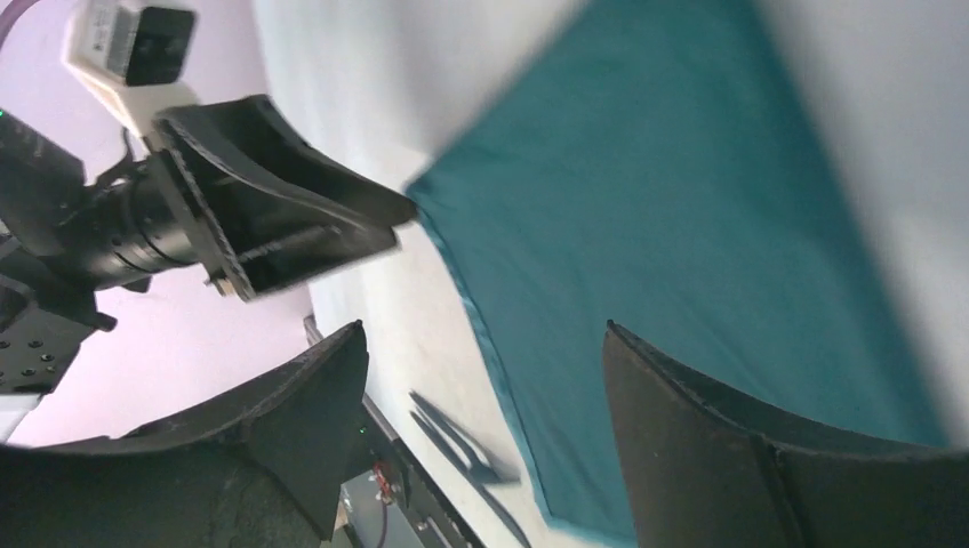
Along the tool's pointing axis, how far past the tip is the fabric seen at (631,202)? About 7 cm, forward only.
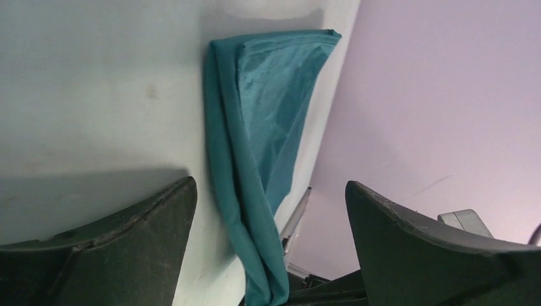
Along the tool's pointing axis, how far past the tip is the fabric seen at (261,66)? About 8 cm, forward only.
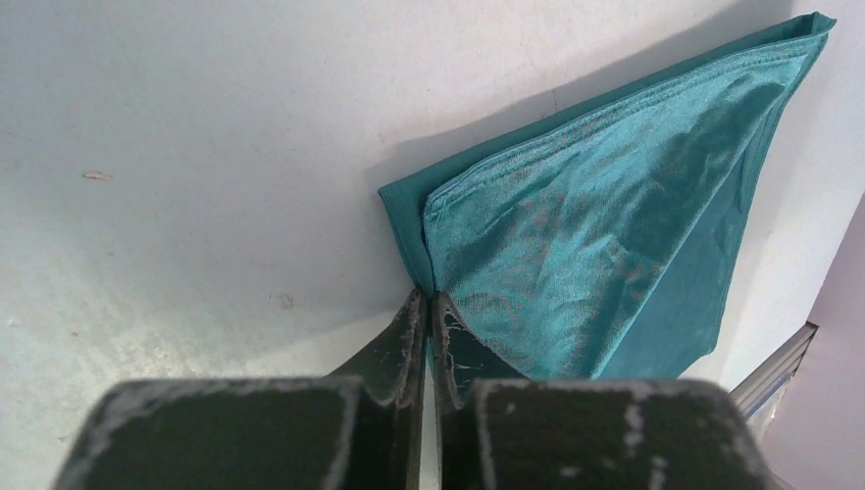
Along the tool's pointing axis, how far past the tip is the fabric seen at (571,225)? About 4 cm, forward only.
